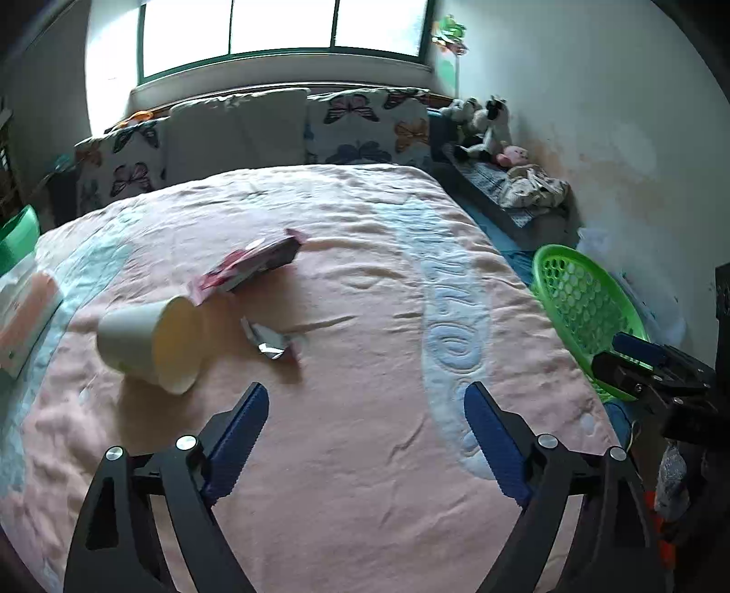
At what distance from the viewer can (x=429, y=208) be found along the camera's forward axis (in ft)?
1.35

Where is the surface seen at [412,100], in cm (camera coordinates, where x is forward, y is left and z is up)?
(95.3, -20.7, 90.9)

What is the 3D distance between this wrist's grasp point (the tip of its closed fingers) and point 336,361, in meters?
0.09

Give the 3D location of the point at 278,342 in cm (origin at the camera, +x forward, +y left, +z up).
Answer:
(22.1, 7.0, -2.6)

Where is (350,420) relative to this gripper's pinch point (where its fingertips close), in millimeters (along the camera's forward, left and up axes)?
(59, 10, -44)

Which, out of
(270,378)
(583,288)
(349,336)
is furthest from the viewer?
(583,288)

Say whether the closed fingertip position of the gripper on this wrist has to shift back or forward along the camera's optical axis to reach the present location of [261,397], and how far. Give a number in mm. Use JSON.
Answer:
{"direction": "back", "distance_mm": 27}

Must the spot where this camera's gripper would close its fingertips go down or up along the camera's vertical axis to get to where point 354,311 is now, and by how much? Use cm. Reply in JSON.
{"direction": "up", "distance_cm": 3.4}

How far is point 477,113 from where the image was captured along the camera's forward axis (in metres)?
1.00

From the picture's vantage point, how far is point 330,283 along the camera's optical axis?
27.8 cm

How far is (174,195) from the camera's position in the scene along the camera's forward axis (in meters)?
0.39

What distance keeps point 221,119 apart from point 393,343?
1.09m

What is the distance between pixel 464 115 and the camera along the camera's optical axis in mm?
1064

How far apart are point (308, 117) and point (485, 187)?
78.2 cm

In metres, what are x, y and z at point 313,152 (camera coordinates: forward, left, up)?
(0.973, 0.200, 0.623)

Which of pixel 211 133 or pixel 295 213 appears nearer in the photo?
pixel 295 213

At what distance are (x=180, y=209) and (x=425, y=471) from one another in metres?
0.48

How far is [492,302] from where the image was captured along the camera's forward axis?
28.7 cm

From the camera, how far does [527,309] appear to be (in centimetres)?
28.0

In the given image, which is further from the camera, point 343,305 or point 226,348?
point 343,305

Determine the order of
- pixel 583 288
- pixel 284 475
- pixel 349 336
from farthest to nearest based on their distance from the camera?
pixel 583 288
pixel 349 336
pixel 284 475

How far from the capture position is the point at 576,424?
19.2cm

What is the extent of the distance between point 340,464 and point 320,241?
9.51 inches

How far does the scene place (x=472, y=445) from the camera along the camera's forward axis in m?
0.18

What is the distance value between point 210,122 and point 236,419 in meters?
1.16

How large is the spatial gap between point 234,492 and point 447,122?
1.52m
